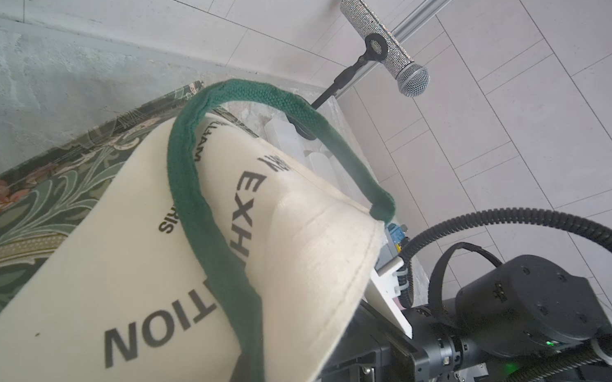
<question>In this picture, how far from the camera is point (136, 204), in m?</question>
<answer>0.124</answer>
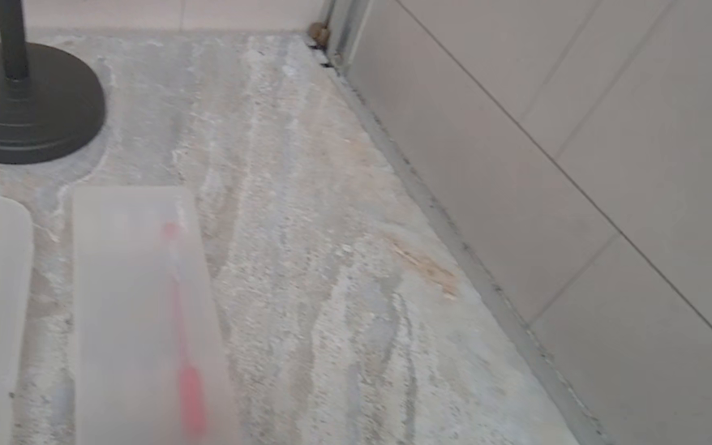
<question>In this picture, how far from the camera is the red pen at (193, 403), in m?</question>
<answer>0.239</answer>
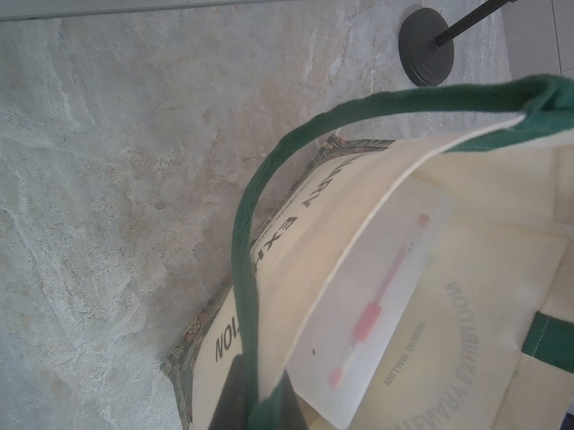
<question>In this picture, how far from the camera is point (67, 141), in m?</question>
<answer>0.210</answer>
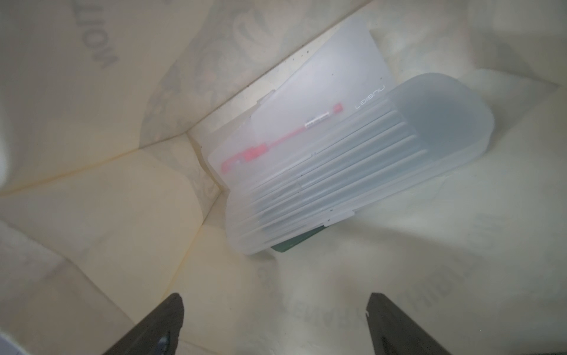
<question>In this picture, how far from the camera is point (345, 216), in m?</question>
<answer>0.155</answer>
